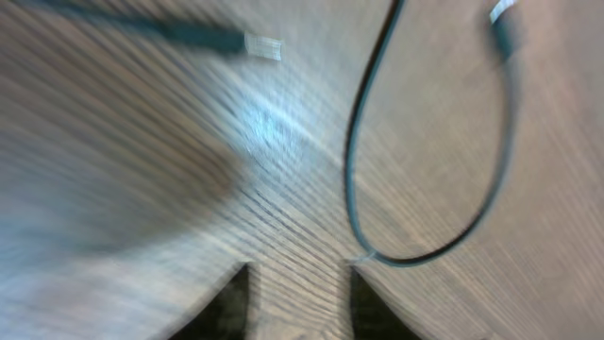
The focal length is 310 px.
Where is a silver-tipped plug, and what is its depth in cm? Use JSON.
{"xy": [262, 46], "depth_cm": 12.6}
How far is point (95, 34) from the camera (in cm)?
10.3
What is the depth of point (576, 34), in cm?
20.5
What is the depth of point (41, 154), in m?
0.11
